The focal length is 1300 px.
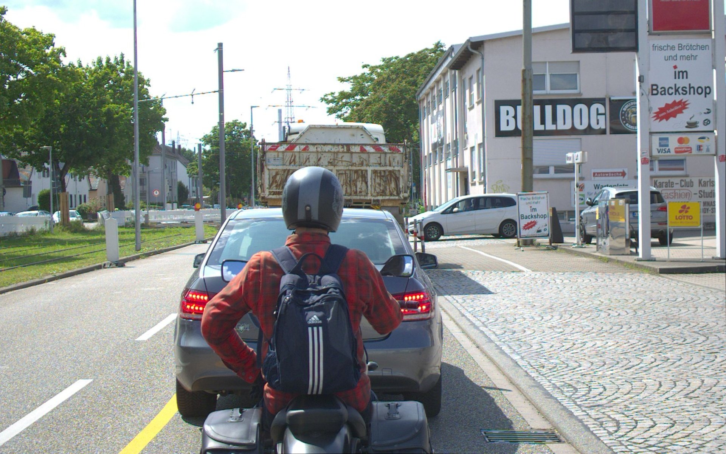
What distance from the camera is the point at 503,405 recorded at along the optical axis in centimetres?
983

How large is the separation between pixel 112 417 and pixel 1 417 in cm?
79

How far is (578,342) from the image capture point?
44.4 ft

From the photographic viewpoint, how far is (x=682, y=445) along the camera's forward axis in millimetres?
7915

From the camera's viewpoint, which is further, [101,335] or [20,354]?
[101,335]

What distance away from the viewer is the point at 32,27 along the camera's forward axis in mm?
58806

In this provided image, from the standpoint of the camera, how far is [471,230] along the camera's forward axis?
4626 cm

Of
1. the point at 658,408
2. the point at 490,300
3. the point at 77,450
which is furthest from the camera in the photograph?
the point at 490,300

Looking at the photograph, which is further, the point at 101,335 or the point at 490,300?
the point at 490,300

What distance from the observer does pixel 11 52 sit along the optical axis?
56537mm

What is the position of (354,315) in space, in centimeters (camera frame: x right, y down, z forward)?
(-2, 34, 474)

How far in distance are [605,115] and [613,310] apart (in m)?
33.8

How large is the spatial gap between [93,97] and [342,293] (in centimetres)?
6951

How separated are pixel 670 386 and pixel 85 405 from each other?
4563 mm

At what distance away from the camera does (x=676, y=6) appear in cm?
2542

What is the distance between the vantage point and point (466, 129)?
6318 centimetres

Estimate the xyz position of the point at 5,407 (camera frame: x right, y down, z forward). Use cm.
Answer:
(-267, 139, 976)

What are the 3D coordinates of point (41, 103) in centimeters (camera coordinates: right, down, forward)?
(-1483, -551, 6028)

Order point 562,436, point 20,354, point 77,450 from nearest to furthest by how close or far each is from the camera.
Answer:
point 77,450 < point 562,436 < point 20,354

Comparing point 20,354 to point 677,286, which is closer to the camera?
point 20,354

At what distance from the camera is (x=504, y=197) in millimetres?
47269

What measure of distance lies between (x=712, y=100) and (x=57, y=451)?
20.0 metres

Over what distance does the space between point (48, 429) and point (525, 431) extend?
3222 millimetres
